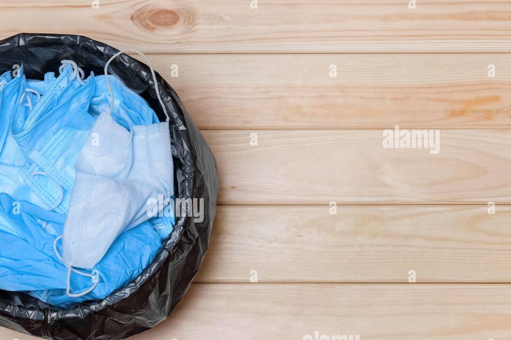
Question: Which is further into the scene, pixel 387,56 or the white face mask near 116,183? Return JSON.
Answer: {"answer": "pixel 387,56"}

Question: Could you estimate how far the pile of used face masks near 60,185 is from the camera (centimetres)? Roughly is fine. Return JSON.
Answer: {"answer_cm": 84}

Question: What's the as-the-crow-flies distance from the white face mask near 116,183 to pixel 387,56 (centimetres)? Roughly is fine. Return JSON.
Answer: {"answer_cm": 36}

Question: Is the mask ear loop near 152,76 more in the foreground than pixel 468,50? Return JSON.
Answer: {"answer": true}

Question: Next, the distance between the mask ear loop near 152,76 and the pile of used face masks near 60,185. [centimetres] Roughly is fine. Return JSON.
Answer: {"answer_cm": 15}

